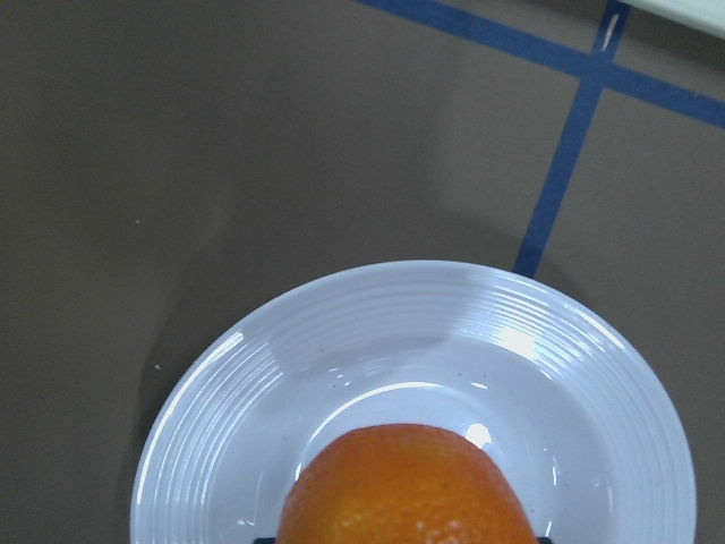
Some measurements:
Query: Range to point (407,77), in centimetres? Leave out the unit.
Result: 21.1
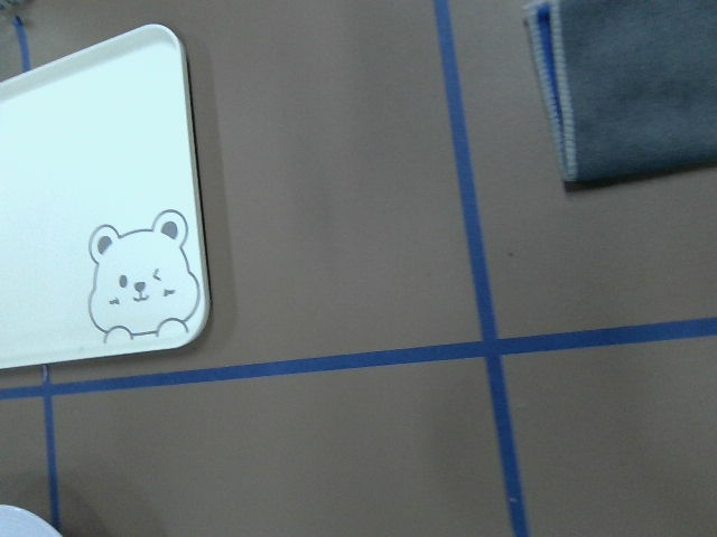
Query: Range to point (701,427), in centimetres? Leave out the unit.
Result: 28.5
